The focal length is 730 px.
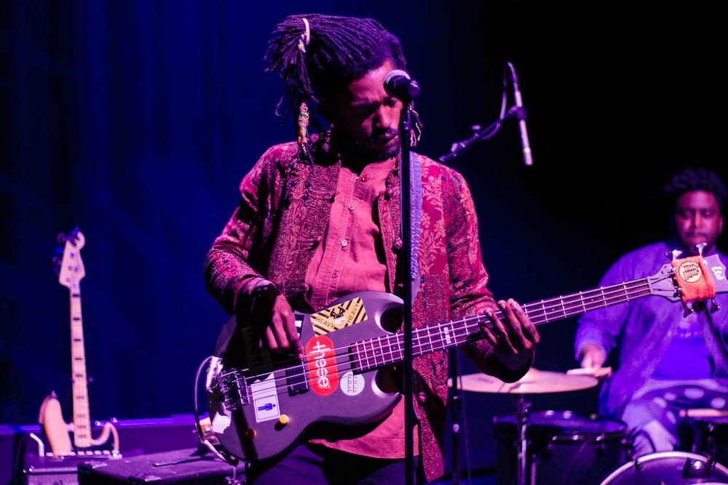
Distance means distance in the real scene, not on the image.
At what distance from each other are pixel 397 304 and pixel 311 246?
1.19 feet

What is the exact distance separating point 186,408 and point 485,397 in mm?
2622

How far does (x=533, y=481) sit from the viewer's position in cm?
425

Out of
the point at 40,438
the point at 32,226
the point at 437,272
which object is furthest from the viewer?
the point at 32,226

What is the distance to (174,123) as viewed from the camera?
5484mm

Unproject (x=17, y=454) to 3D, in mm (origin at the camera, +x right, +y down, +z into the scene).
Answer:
(-1990, 1218, 4180)

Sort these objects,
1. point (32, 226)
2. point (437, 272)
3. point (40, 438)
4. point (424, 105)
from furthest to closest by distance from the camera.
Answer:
1. point (424, 105)
2. point (32, 226)
3. point (40, 438)
4. point (437, 272)

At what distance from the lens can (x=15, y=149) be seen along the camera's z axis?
16.8ft

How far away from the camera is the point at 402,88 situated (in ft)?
6.36

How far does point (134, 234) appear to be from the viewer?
5.35 metres

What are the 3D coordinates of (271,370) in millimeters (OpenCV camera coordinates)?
(-302, 417, 2367)

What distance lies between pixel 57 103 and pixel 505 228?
3733mm

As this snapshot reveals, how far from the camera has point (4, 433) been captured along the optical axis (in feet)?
13.7

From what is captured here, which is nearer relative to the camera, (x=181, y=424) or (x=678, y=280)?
(x=678, y=280)

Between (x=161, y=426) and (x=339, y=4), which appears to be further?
(x=339, y=4)

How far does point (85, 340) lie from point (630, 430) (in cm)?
374

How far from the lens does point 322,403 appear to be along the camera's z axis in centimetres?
232

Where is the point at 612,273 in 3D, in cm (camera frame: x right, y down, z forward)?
(190, 23, 555)

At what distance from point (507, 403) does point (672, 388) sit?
1.86m

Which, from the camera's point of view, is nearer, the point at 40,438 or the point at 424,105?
the point at 40,438

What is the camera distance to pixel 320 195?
254 centimetres

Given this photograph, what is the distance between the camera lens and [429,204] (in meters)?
2.52

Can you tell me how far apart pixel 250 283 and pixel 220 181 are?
342 cm
